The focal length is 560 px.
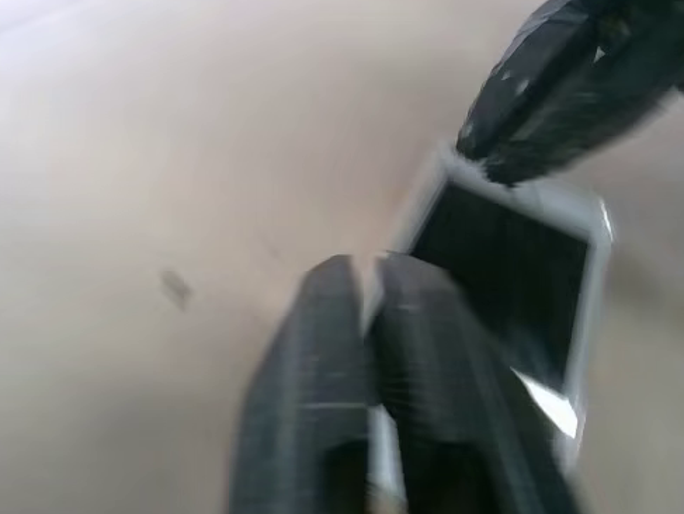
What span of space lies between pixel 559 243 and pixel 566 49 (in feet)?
0.186

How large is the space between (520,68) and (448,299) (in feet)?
0.305

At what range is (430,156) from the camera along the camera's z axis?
18.5cm

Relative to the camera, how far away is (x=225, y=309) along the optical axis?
5.36 inches

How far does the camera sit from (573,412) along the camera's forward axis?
13.2cm

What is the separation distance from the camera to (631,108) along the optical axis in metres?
0.138

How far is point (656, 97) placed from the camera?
139mm

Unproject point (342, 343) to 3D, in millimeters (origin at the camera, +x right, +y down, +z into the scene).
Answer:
(0, 11, 69)

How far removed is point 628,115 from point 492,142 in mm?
33

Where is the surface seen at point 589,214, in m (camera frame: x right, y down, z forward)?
(0.079, -0.014, 0.180)

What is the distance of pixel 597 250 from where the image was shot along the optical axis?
0.560 feet

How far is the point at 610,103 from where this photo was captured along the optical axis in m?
0.138

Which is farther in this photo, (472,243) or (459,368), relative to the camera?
(472,243)

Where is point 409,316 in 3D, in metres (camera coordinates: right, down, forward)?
(0.009, 0.008, 0.073)

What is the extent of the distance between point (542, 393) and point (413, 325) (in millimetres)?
77

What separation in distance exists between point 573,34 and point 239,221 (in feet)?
0.330

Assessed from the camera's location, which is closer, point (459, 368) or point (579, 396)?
point (459, 368)

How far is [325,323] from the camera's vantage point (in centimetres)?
7.2

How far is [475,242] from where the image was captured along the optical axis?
0.536ft
